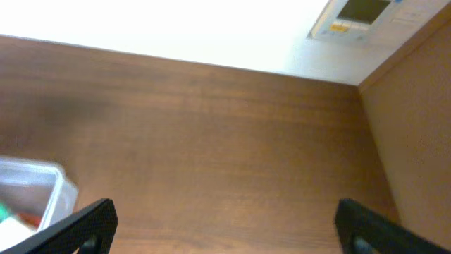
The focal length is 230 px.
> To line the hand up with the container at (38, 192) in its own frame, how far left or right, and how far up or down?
left: 31.8 cm, then down: 19.3 cm
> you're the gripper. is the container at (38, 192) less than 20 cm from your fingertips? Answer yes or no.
no
